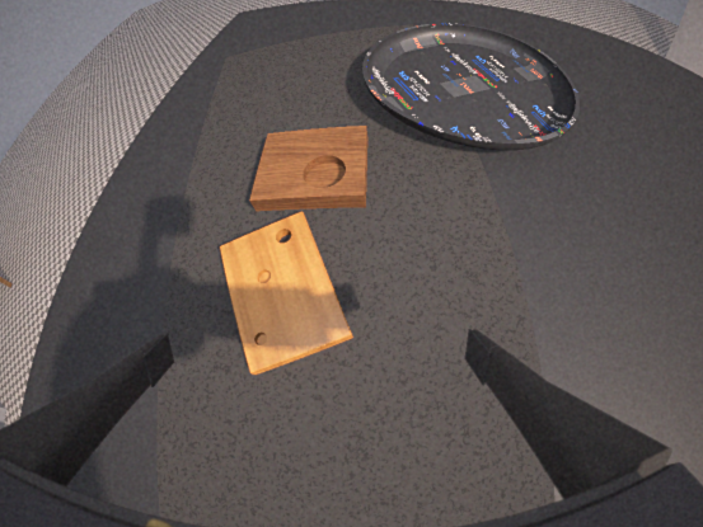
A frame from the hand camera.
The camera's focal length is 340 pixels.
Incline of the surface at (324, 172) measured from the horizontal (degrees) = 0
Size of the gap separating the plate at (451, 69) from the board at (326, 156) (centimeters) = 2.1
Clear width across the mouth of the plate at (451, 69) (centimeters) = 18.9
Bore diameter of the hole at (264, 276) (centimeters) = 0.9
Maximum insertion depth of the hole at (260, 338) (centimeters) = 0.5
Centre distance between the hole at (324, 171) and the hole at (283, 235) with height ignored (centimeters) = 5.3
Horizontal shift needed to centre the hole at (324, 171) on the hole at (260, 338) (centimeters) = 11.8
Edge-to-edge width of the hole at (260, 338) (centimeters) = 0.8
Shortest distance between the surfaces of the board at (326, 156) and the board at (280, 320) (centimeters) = 0.7
